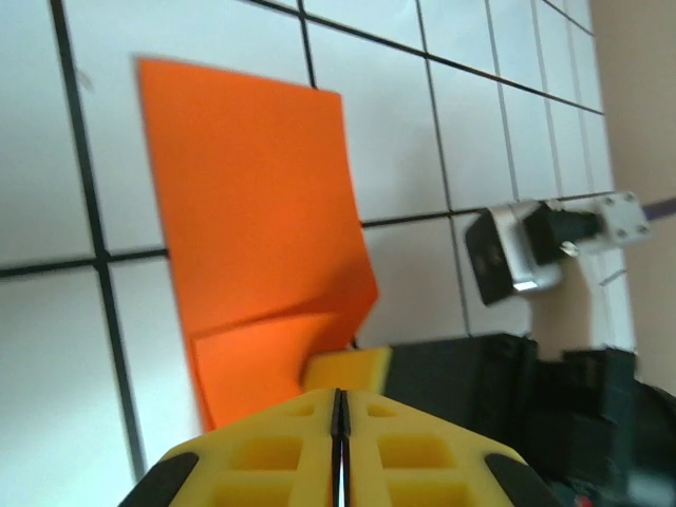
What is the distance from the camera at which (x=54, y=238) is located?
0.392ft

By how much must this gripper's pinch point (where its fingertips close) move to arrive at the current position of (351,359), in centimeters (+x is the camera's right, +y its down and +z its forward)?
(0.4, 0.5, 6.5)

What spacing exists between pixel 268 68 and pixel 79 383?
138mm

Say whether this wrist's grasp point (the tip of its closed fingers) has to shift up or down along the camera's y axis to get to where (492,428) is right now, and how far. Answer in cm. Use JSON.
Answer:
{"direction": "down", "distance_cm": 2.7}

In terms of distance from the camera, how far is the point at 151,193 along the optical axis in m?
0.139

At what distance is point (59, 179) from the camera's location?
0.122 m

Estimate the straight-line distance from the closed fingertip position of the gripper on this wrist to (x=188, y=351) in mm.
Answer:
72

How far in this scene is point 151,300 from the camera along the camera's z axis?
0.448 ft

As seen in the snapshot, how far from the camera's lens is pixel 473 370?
0.149 metres

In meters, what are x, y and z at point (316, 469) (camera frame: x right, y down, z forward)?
(-0.003, 0.031, 0.060)

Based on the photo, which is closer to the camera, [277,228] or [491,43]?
[277,228]

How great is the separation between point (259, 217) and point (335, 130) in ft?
0.207

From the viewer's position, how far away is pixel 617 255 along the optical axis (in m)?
0.517

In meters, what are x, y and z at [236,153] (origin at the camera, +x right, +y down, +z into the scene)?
(-0.039, -0.040, 0.163)

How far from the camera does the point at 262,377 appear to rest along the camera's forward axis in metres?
0.162

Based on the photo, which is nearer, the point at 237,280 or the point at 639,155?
the point at 237,280

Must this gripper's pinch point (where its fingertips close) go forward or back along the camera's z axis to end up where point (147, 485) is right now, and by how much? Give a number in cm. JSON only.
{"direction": "back", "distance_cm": 3.7}

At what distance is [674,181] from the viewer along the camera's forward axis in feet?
1.753

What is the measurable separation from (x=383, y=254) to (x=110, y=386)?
0.136 metres

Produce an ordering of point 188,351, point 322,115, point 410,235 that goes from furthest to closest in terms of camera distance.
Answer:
1. point 410,235
2. point 322,115
3. point 188,351

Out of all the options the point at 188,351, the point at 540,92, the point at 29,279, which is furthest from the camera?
the point at 540,92

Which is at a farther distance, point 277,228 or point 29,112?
point 277,228

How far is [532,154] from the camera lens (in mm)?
362

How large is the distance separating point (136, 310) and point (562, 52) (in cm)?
49.3

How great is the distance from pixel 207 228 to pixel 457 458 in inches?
4.64

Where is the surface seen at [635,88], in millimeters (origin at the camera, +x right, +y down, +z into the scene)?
(395, -222, 547)

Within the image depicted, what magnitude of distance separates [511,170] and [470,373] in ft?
0.755
